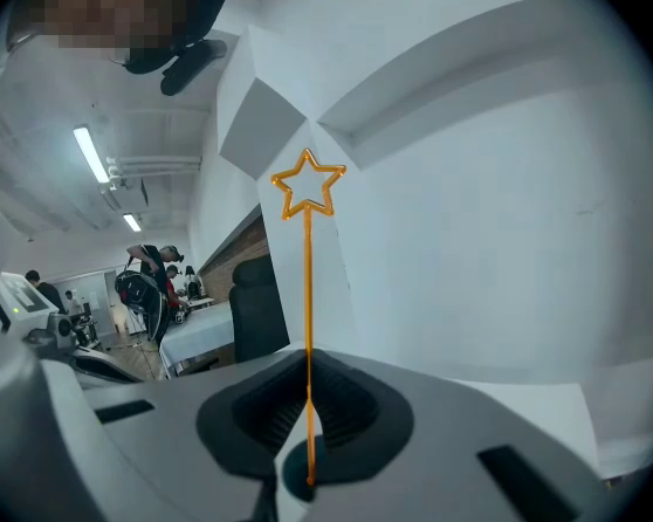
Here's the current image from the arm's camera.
The camera sees the spot at pixel [199, 237] at a depth of 252.7 centimetres.
The spot at pixel [174, 134] has a depth from the camera of 151.1 centimetres.
The spot at pixel [336, 129] sits 51.7 centimetres from the camera.
Between the spot at pixel [323, 324] and the spot at pixel [328, 162], the lens is nearest to the spot at pixel [328, 162].
From the lens, the spot at pixel [328, 252] is about 47.8 centimetres away.
A string stretched from the spot at pixel [174, 134] to the spot at pixel [199, 237] would measure 162.5 centimetres.
The z-distance from the camera to the spot at pixel [399, 254] is 53.1 centimetres.
